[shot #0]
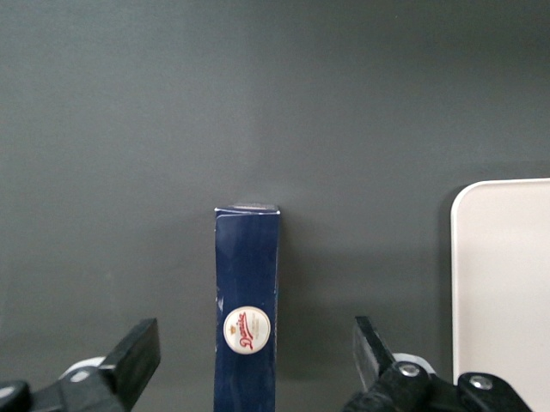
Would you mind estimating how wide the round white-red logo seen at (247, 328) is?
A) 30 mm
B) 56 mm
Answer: A) 30 mm
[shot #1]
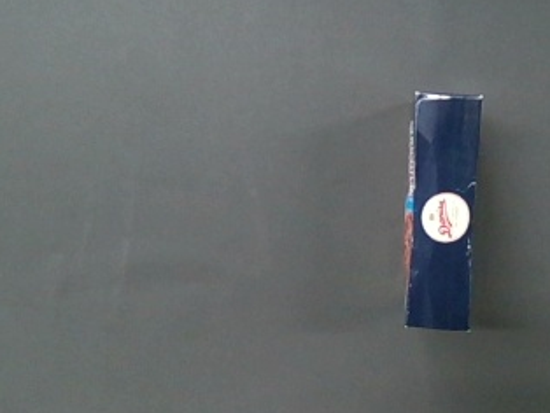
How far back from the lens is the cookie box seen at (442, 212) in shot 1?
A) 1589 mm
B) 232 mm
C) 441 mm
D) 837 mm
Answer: C) 441 mm
